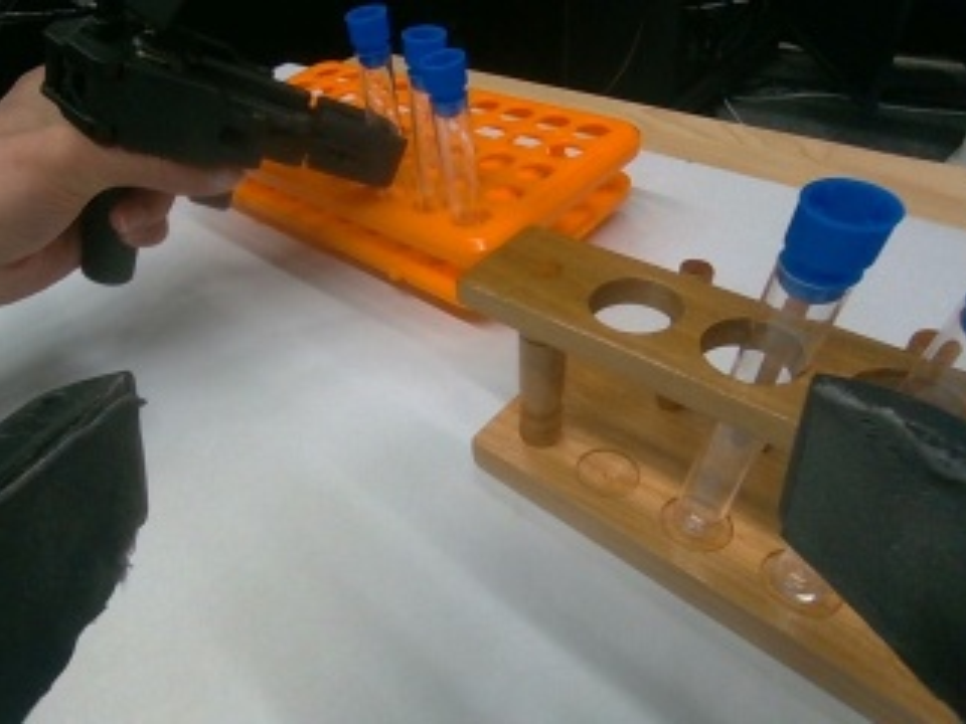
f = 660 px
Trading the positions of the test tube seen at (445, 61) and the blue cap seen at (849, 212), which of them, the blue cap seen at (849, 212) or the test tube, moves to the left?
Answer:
the blue cap
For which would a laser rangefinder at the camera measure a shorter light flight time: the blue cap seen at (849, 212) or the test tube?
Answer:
the blue cap
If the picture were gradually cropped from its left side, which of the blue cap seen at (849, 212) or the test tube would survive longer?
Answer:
the blue cap
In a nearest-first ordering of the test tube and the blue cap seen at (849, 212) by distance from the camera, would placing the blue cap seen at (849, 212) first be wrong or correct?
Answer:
correct
